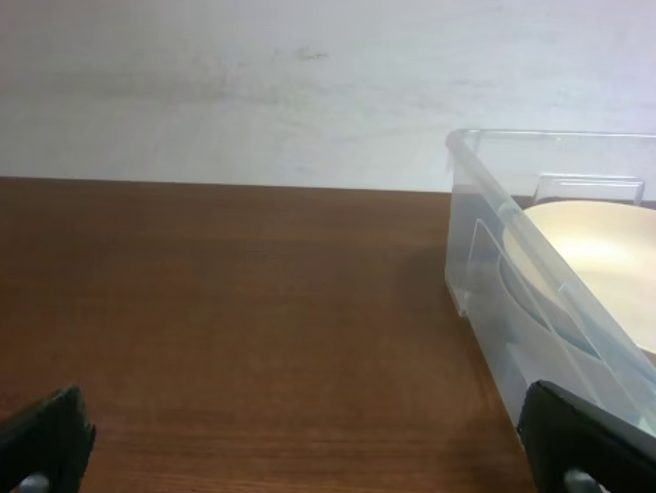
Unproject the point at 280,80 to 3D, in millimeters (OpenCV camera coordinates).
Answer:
(-59, -205, 560)

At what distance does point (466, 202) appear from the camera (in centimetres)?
35.2

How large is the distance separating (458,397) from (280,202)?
348mm

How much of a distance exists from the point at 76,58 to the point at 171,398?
0.463 meters

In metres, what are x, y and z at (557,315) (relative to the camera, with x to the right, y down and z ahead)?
(0.103, 0.031, 0.208)

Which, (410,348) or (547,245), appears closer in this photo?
(547,245)

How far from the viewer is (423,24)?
1.737ft

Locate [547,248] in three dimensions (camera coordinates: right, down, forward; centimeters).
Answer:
(10.6, 0.1, 22.4)

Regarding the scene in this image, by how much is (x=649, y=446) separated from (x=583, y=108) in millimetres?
610

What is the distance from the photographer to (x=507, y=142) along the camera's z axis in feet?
1.328

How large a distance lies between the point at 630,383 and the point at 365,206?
0.441 metres

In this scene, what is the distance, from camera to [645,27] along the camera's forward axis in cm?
53.0

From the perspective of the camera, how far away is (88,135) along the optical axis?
0.596m

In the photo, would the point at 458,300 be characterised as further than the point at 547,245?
Yes

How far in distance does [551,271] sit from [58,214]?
0.539m

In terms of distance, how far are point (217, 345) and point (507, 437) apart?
215 mm

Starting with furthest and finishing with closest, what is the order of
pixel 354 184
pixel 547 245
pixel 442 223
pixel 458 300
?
1. pixel 354 184
2. pixel 442 223
3. pixel 458 300
4. pixel 547 245

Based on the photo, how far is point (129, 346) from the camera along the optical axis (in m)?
0.348

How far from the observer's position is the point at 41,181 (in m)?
0.621

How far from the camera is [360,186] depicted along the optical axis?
62.9 cm

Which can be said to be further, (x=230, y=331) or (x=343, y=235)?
(x=343, y=235)

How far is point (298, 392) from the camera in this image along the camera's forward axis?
1.036 ft

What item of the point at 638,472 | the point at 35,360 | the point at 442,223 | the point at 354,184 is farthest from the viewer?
the point at 354,184
